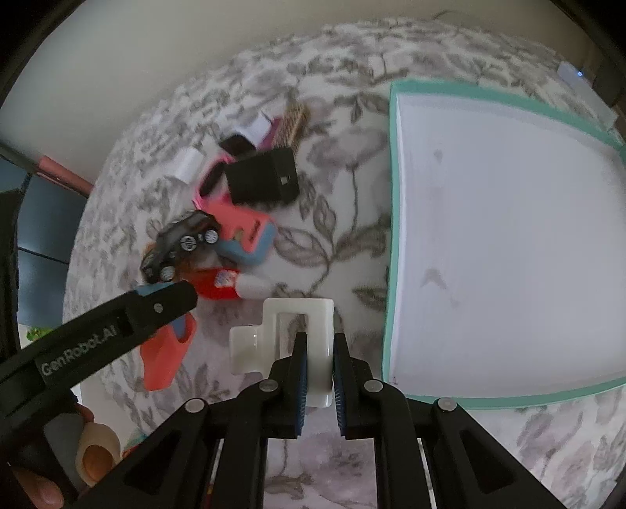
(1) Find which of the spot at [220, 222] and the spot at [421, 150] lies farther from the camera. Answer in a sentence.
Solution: Of the spot at [220, 222] and the spot at [421, 150], the more remote from the camera is the spot at [220, 222].
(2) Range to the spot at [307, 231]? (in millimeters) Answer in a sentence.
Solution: The spot at [307, 231] lies at roughly 182 millimeters from the camera.
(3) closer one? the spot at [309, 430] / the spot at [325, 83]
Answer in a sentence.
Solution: Of the spot at [309, 430] and the spot at [325, 83], the shallower in depth is the spot at [309, 430].
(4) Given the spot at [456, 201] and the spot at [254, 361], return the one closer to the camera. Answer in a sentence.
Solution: Comparing the spot at [456, 201] and the spot at [254, 361], the smaller distance from the camera belongs to the spot at [254, 361].
